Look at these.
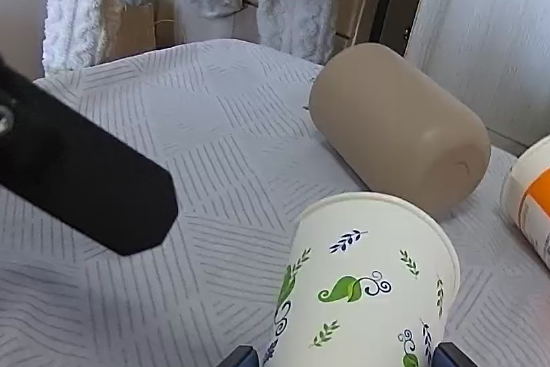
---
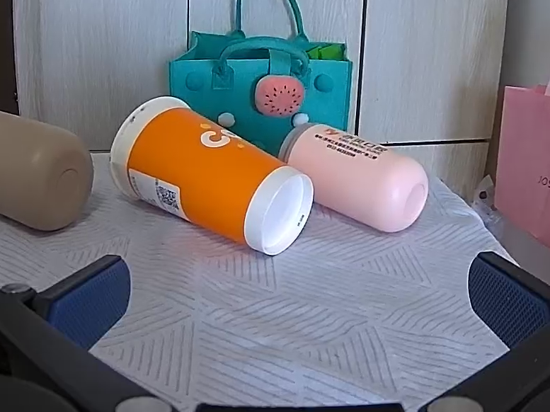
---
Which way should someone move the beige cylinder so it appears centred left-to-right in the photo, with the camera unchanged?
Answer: Right.
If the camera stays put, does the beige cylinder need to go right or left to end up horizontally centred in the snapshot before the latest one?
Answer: Left.
